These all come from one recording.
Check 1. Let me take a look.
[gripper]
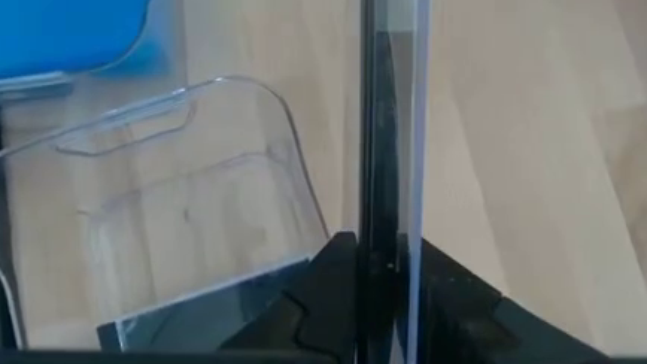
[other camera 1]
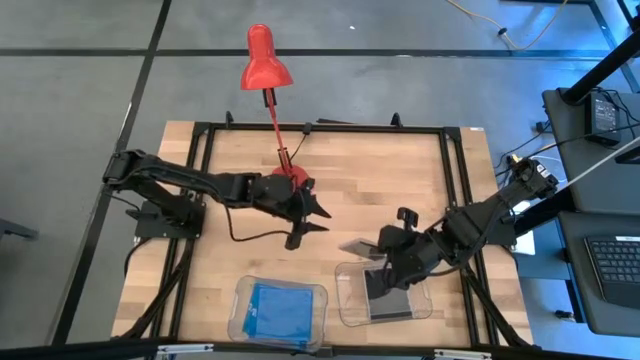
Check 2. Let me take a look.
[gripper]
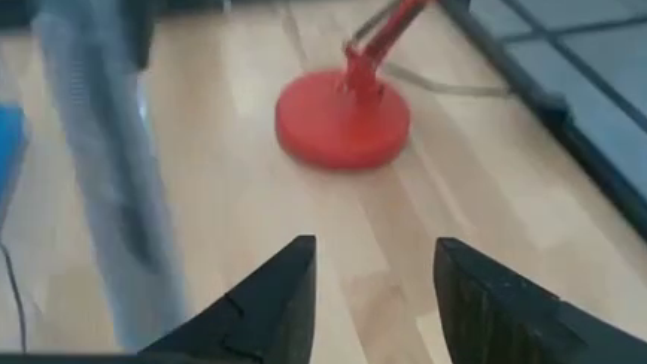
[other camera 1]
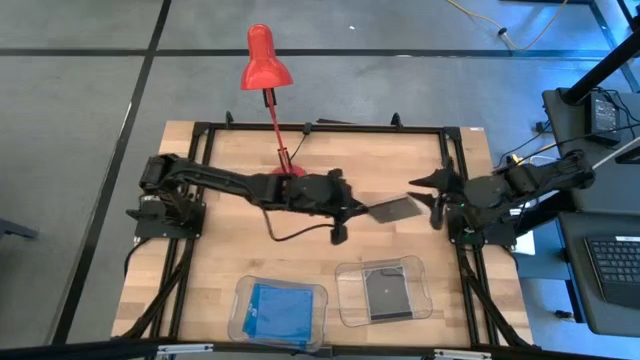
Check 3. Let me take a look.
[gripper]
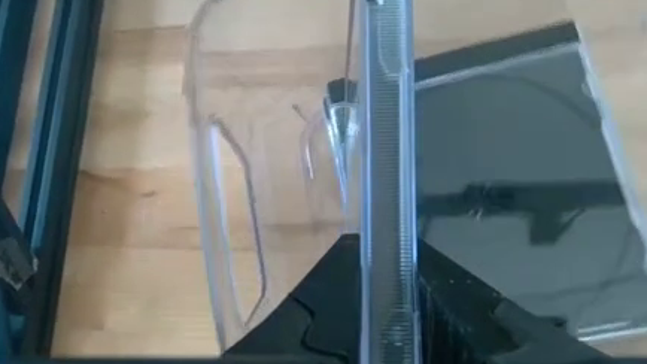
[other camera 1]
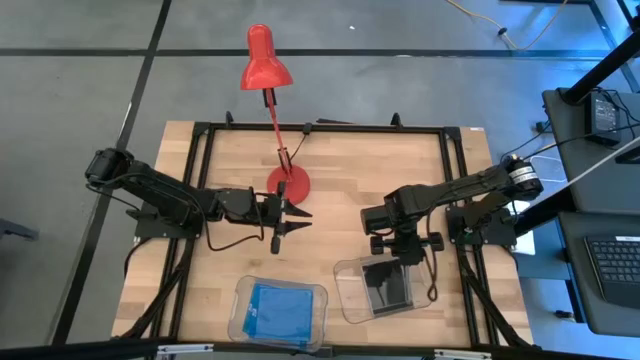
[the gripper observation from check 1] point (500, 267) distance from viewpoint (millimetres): 330
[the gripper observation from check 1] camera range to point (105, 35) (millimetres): 331
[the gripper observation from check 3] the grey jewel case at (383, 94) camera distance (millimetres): 91
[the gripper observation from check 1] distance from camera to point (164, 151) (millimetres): 347
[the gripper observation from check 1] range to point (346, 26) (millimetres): 365
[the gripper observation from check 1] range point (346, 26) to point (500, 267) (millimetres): 208
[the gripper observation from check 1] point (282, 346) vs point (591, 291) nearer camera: point (282, 346)
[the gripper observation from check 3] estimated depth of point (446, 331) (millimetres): 72
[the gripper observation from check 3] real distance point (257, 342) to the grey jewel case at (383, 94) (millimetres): 51
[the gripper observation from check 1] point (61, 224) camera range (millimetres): 337
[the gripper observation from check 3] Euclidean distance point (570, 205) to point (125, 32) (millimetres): 280
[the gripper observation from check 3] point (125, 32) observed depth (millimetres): 312
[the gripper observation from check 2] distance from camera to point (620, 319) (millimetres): 397
